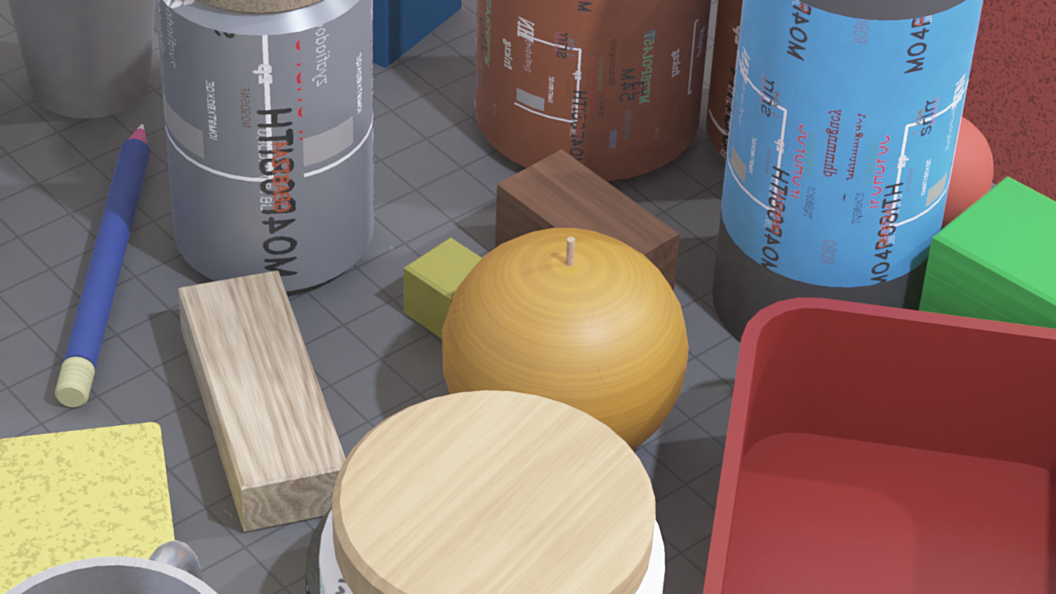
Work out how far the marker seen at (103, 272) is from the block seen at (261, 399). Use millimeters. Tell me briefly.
Roughly 96 millimetres.
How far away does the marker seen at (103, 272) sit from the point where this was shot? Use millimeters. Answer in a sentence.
The camera is 904 millimetres from the marker seen at (103, 272).
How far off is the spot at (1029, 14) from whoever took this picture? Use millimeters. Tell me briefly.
1391 millimetres or so.
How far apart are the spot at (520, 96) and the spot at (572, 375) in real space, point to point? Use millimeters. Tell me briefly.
approx 170 millimetres
